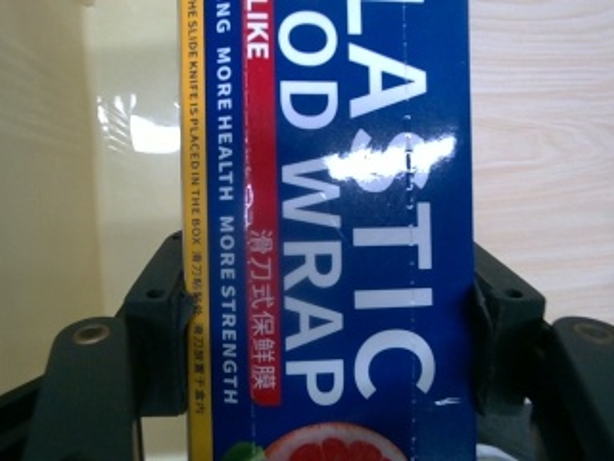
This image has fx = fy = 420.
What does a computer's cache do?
It keeps frequently used data close at hand so the computer can get to it faster.

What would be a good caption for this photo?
A robot's-eye view of a blue food wrap box between two black gripper fingers.

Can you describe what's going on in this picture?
A blue box of plastic food wrap sits between two black gripper fingers, filling the middle of the view. Its printing runs sideways in English and Chinese, with red and yellow strips along one side and a picture of cut citrus fruit near the bottom. Behind it are a shiny cream-coloured surface on the left and pale wood grain on the right.

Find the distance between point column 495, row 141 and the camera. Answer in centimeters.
38.0

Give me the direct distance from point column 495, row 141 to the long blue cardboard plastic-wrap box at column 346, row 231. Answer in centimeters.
34.9

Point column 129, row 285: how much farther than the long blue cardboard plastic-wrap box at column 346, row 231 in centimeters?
23.9

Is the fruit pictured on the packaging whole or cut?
Cut open

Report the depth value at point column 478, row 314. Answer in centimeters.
8.1

